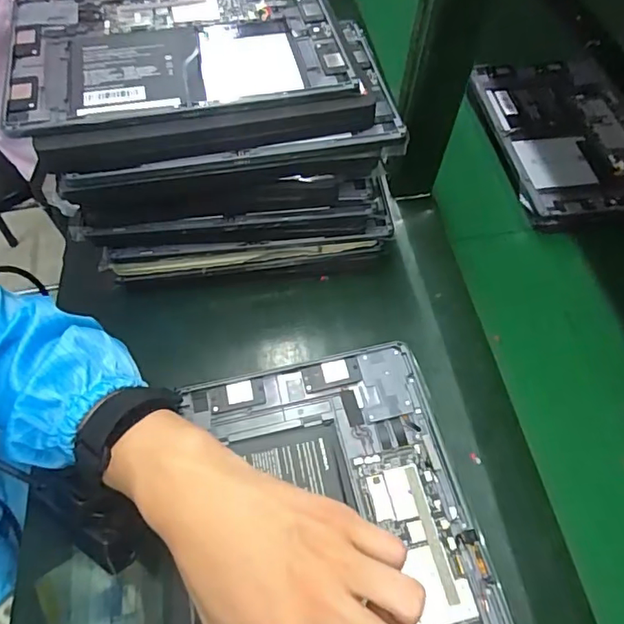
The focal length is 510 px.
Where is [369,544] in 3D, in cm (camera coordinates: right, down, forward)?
(2.8, 11.3, 25.7)

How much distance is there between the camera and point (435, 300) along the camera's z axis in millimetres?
485

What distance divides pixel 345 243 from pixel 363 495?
0.738 feet

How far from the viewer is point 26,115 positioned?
351 millimetres

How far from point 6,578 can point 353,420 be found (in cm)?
31.5

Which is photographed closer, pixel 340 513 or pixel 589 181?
pixel 340 513

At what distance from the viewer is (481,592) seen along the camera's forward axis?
11.58 inches

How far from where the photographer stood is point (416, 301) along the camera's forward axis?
49.6 centimetres

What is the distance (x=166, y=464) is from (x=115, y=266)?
0.237m

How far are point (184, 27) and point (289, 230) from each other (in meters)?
0.193

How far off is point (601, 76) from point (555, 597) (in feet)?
2.023

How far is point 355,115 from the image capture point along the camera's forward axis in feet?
1.246

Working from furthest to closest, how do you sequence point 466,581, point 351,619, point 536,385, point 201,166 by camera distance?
1. point 536,385
2. point 201,166
3. point 466,581
4. point 351,619

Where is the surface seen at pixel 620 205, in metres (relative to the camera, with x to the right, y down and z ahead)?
(0.321, -0.112, 0.534)

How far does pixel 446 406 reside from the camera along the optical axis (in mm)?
431

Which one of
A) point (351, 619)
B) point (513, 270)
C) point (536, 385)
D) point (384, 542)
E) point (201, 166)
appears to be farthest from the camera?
point (513, 270)

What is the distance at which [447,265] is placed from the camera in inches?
19.09

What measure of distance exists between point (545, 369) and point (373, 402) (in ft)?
0.646

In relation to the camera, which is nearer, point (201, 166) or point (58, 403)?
point (58, 403)

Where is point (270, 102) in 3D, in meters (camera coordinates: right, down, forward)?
(-0.031, -0.155, 0.366)

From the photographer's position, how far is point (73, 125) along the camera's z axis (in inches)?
13.66

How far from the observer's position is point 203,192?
0.387m

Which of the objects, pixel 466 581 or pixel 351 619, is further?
pixel 466 581
